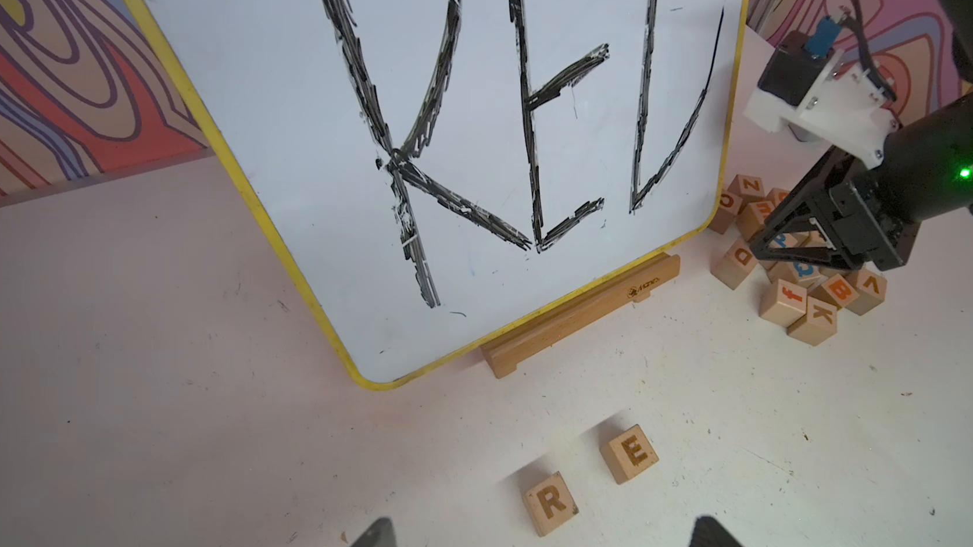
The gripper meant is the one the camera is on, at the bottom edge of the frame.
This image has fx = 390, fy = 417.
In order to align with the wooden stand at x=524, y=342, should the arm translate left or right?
left
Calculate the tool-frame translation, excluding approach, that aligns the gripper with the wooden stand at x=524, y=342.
15 mm left / 62 mm down
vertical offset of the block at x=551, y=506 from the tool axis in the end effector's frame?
148 mm down
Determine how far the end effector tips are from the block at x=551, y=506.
around 198 mm
